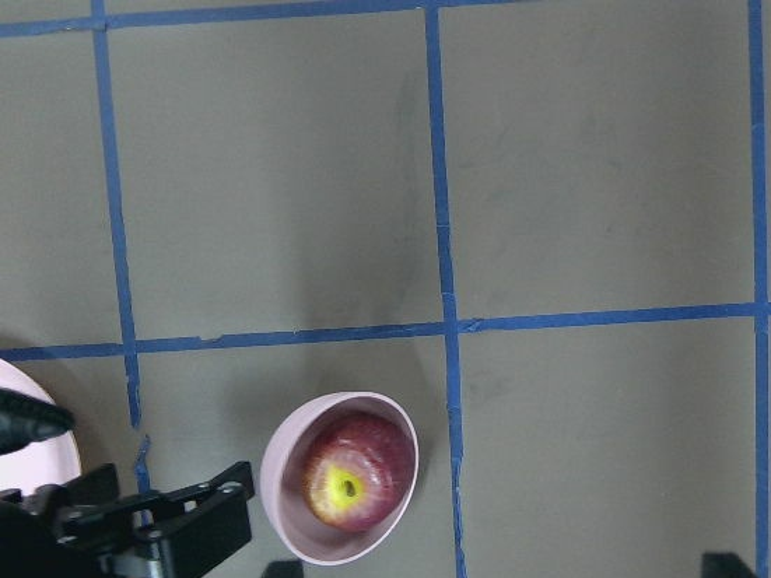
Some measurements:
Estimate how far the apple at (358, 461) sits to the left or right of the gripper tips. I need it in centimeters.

8.1 left

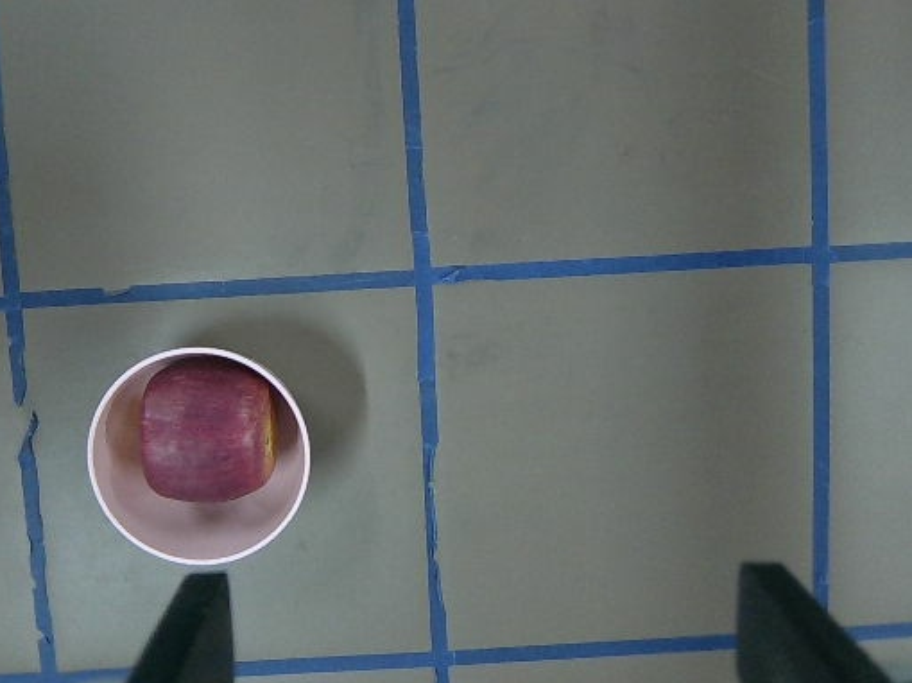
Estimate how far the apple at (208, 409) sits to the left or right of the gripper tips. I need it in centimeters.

13.0 left

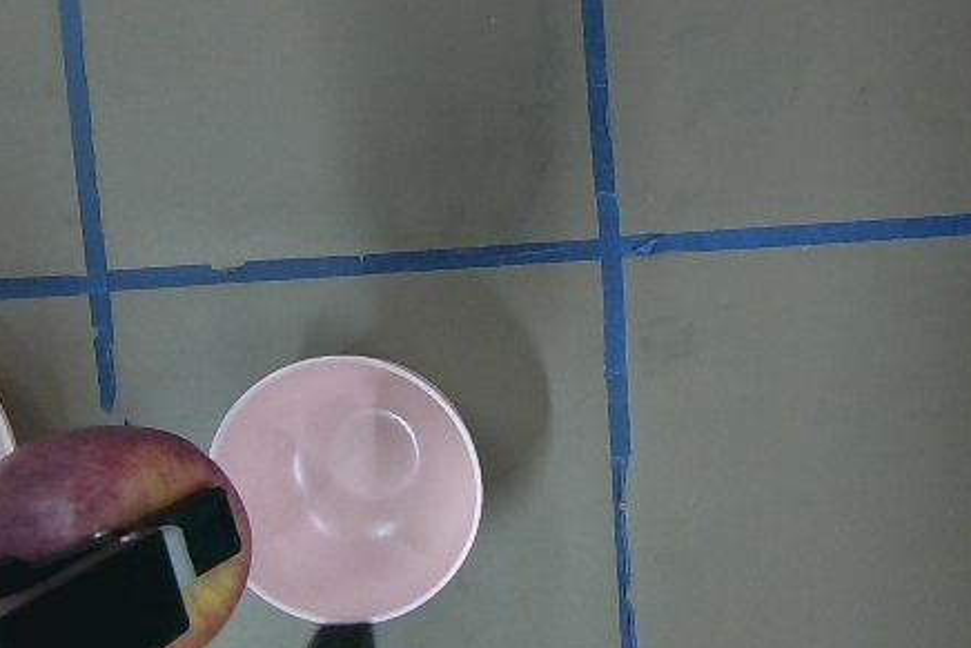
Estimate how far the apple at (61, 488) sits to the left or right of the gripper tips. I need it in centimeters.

16.2 left

